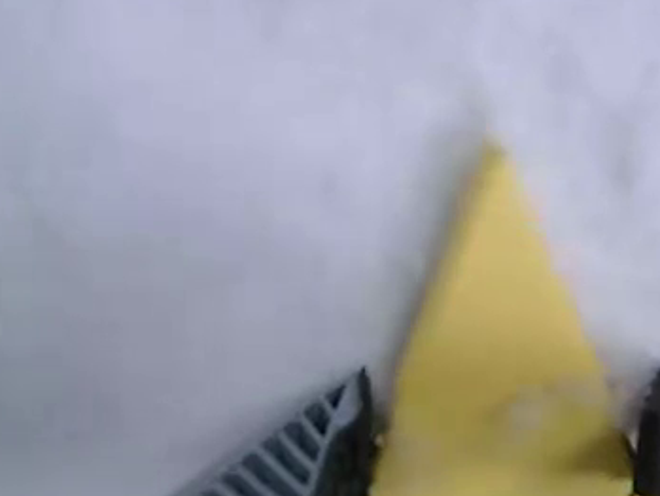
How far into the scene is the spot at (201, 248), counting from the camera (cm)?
11.8 centimeters or so.
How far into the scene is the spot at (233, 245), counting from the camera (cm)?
11.7 centimeters or so.
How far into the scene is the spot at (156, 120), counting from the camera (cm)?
11.2 centimeters or so.
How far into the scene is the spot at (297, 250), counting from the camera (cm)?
11.7 centimeters or so.
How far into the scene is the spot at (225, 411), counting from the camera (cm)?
12.7 centimeters or so.
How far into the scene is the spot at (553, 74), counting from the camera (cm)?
10.4 centimeters or so.
